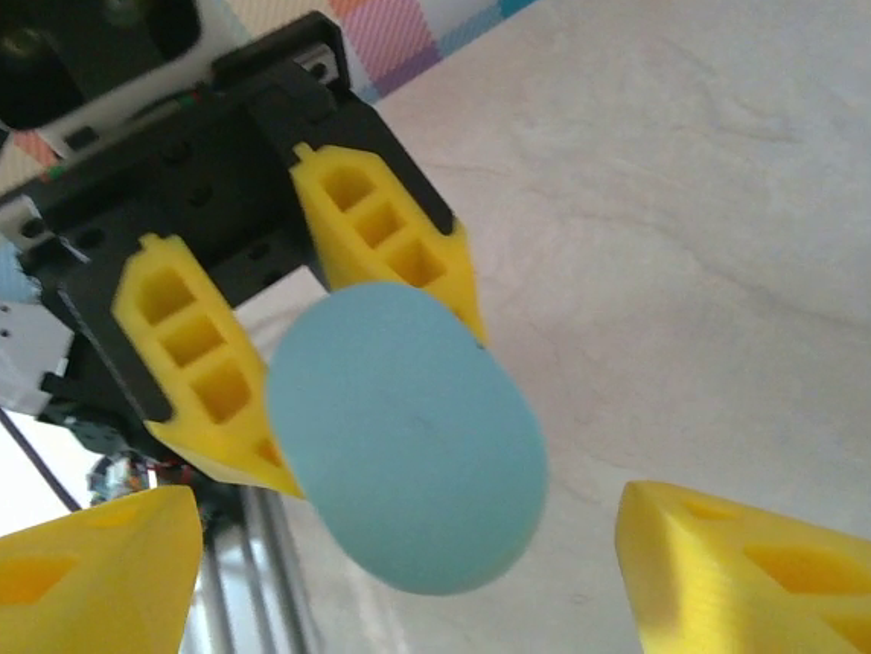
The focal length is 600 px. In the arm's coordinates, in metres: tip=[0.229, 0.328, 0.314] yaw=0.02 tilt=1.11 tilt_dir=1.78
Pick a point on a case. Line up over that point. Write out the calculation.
Case: at (405, 441)
Going straight down, the gripper lands at: (408, 518)
Offset right in the image ≈ 0.000 m
Offset up in the image ≈ 0.012 m
Image right, in the arm's axes = (cos(yaw), sin(yaw)) = (cos(0.02), sin(0.02)) = (1.000, 0.020)
Image up, in the arm's axes = (-sin(yaw), cos(yaw)) = (-0.020, 1.000)
Move = offset right × image right + offset up × image up = 0.000 × (1.000, 0.020) + 0.012 × (-0.020, 1.000) = (0.000, 0.012) m
New position = tip + move = (0.229, 0.328) + (0.000, 0.012) = (0.229, 0.340) m
Length of the move = √(0.000² + 0.012²) = 0.012 m
Lined up before moving (within 0.02 m)? 0.012 < 0.02, so yes
